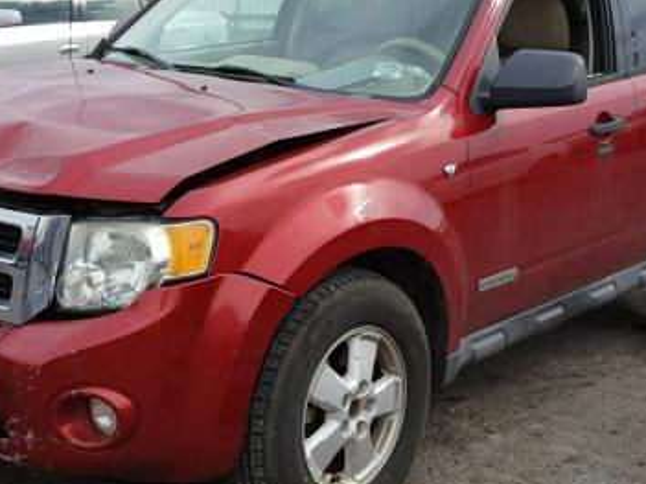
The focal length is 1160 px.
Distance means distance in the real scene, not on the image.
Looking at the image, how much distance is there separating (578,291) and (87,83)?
1.95 m

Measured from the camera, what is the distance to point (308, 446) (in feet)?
10.4

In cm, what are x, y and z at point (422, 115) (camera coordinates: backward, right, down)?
(-351, 30, -38)

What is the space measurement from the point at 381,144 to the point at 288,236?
1.66ft

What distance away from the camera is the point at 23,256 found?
2.82 meters

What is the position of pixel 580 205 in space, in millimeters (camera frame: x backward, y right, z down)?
(-4144, 912, -132)

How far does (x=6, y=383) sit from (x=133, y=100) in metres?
1.03

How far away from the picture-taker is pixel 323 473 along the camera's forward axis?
3239 mm

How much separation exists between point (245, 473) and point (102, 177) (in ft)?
2.84

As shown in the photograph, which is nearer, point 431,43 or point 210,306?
point 210,306

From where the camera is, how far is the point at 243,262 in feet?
9.47

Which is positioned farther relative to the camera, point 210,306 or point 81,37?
point 81,37

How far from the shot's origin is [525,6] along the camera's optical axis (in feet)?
13.5

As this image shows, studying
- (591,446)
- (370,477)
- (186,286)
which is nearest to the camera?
(186,286)

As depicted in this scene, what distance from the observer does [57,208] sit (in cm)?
284

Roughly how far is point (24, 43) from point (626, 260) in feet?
18.1

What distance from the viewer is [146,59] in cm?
422

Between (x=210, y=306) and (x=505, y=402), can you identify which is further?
(x=505, y=402)

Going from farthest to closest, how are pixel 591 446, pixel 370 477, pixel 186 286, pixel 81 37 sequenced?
pixel 81 37
pixel 591 446
pixel 370 477
pixel 186 286

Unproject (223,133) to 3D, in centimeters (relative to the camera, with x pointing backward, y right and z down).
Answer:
(-310, -27, -29)

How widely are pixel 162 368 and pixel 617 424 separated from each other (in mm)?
2191

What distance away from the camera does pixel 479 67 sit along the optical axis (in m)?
3.72

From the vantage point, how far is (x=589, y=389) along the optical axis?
473 cm
